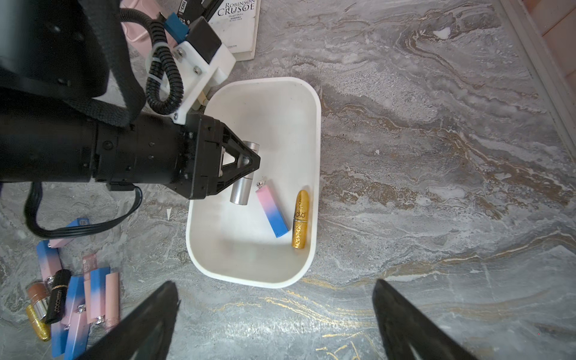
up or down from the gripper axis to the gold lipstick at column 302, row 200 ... down
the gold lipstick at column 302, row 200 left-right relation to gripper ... right
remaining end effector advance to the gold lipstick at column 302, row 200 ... 18.0 centimeters
